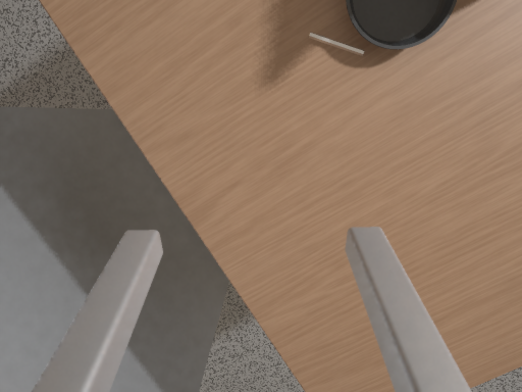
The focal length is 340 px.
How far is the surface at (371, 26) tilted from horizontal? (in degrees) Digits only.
1

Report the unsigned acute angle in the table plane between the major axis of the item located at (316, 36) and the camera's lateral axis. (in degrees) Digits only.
18

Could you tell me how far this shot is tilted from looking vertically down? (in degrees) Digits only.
14

